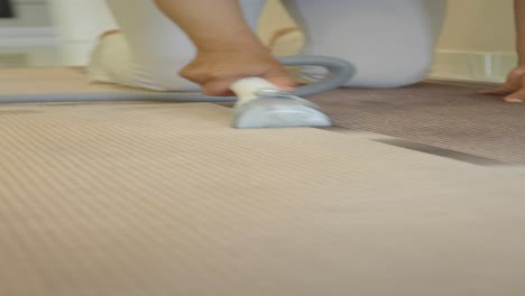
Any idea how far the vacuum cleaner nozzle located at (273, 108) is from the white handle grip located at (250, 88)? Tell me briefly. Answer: Somewhere around 0.04 meters.
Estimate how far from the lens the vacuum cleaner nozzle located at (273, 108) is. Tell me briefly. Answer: 1.47 meters or so.
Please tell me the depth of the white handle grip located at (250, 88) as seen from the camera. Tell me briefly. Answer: Looks like 1.49 meters.
